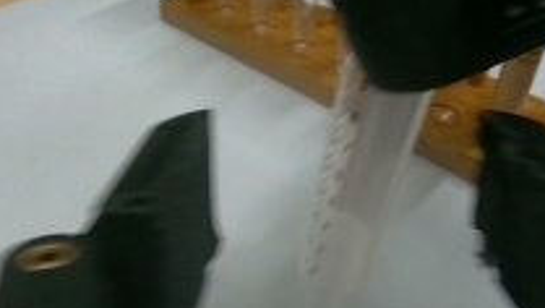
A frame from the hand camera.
> How much distance lies between the wooden rack seen at (290, 19) and the spot at pixel (105, 71), point to point? A rough figure will do.
Somewhere around 0.11 meters.
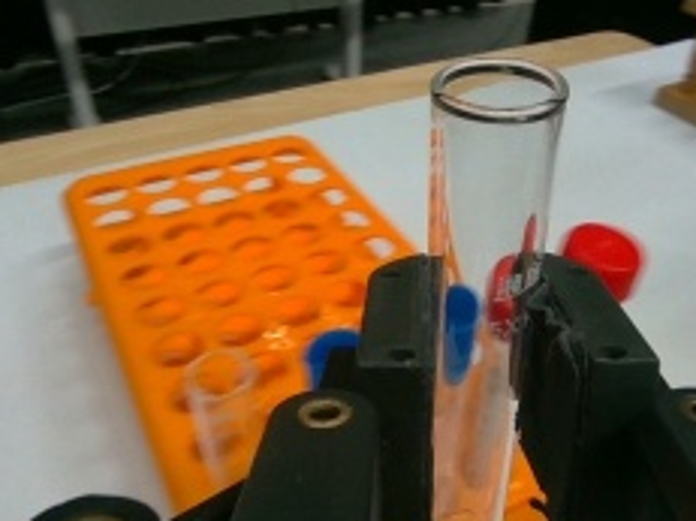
> How much distance lies between the orange tube rack seen at (215, 254) and the spot at pixel (167, 182), point to point? A rough figure will do.
Somewhere around 0.07 meters.
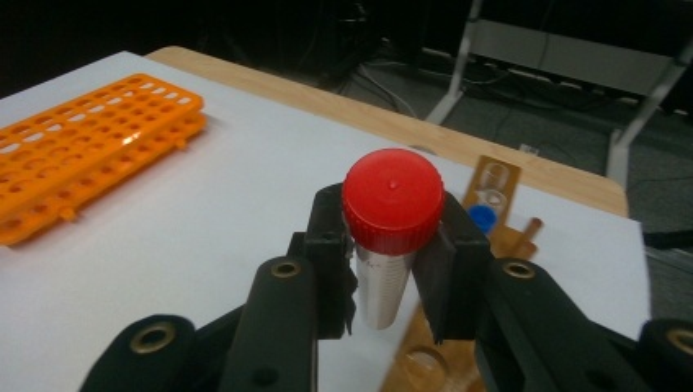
> How much distance lies between the spot at pixel (67, 85) and the red-capped tube seen at (391, 214), point to point? A rough figure will do.
Somewhere around 0.64 meters.
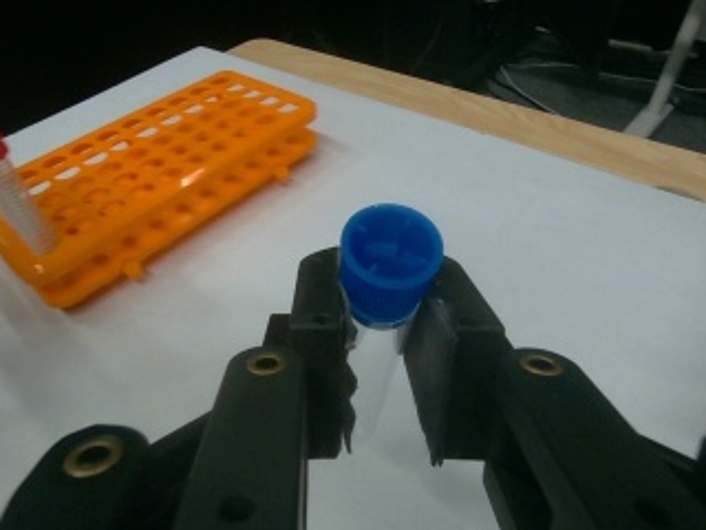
> How much distance lies between the blue-capped tube seen at (389, 270) and the spot at pixel (557, 111), point to point? A rough figure will do.
Somewhere around 1.78 meters.
